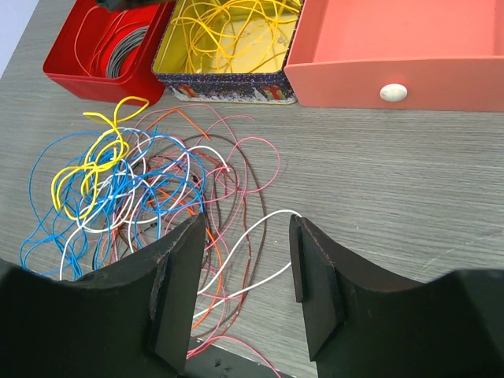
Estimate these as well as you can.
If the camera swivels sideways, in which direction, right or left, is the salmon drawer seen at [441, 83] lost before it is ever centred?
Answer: left
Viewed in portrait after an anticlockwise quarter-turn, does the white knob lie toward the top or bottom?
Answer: top
